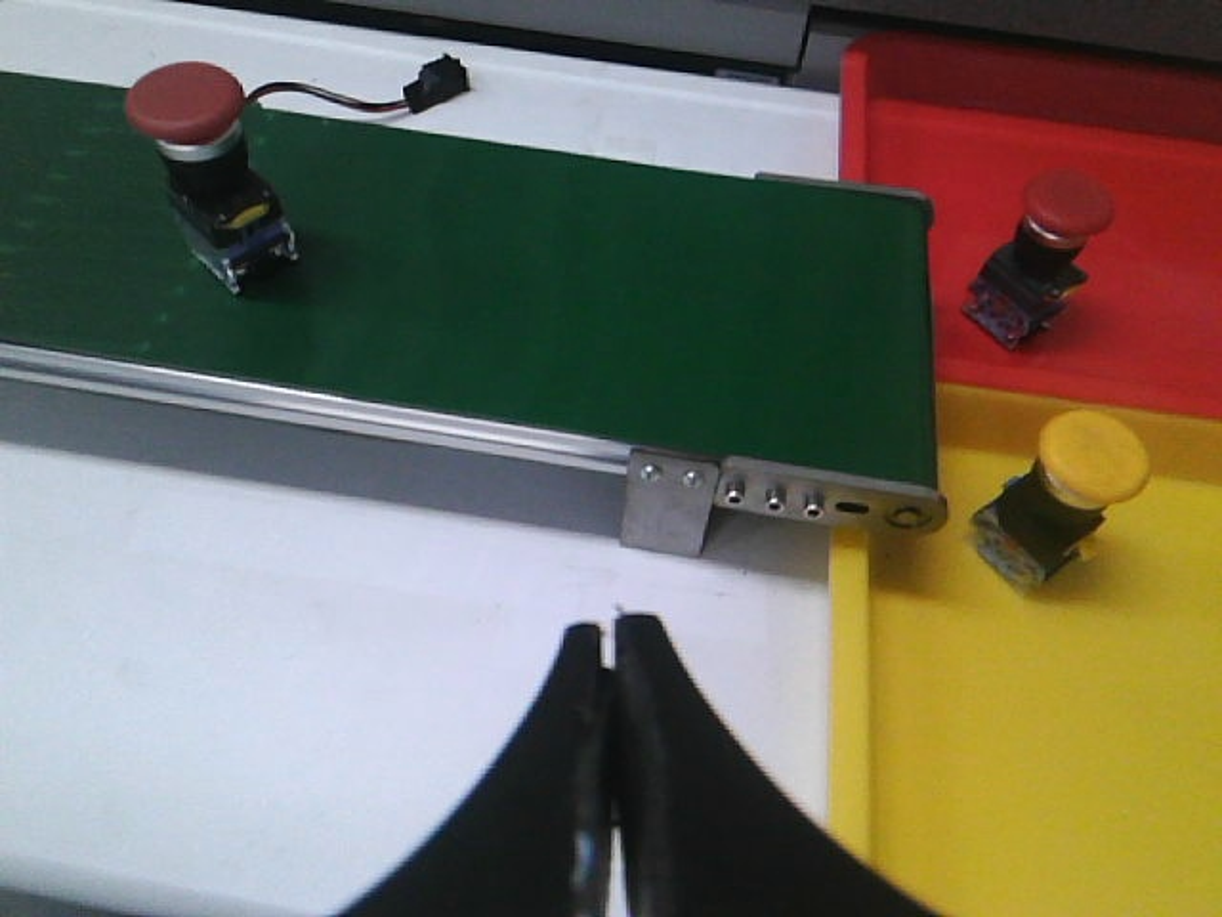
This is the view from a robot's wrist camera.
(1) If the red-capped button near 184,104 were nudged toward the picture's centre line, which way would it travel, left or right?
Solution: Right
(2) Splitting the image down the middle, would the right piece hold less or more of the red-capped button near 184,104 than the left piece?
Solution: Less
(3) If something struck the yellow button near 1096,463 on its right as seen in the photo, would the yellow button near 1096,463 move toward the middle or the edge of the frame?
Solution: The middle
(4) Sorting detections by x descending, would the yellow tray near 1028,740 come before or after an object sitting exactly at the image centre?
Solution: Before
